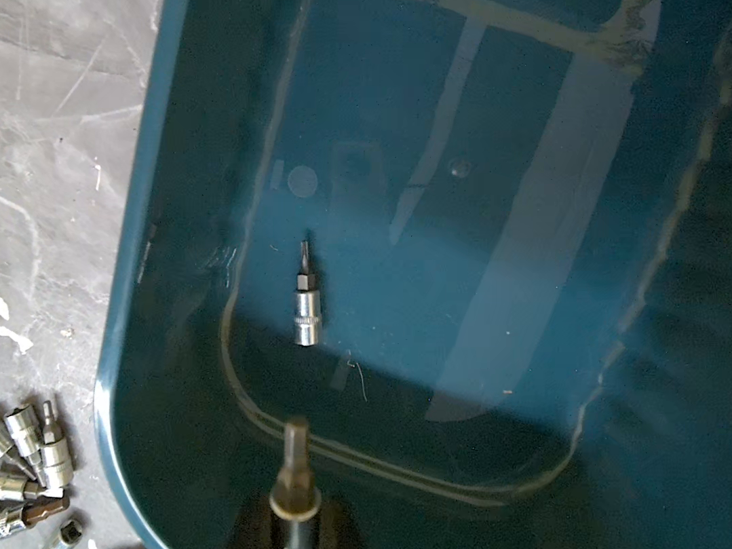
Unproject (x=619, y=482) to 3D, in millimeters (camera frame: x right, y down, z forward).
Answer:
(73, 58, 156)

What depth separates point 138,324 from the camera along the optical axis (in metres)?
0.113

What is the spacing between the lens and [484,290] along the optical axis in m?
0.174

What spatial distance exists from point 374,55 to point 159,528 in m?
0.153

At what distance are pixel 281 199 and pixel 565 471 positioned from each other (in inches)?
5.25

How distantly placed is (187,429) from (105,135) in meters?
0.108

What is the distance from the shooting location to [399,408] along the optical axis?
0.182 metres

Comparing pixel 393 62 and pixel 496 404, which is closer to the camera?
pixel 393 62

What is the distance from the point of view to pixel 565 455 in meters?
0.180

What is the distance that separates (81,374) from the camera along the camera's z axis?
179mm

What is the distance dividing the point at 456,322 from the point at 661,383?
59 millimetres

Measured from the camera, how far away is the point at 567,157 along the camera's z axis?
16.6cm

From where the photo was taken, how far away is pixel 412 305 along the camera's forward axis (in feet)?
0.572

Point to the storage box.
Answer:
(178, 165)

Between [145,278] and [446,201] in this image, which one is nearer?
[145,278]

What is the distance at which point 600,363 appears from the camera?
174 millimetres

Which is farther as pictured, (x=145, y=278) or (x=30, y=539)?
(x=30, y=539)

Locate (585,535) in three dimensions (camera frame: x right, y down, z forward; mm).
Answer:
(65, 75, 159)
